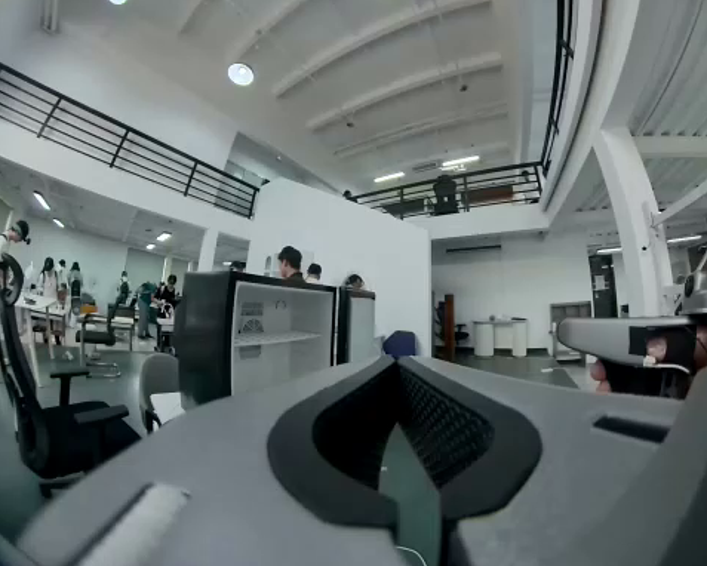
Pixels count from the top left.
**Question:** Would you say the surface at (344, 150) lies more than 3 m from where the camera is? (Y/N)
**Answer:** Y

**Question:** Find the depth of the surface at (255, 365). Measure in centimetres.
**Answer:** 78.8 cm

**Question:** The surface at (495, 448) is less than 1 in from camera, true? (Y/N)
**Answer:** N

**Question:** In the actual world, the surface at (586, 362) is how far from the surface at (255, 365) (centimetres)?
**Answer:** 525.9 cm

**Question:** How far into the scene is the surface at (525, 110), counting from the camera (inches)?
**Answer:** 106.1 in

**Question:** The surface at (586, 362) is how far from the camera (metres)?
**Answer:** 2.838 m

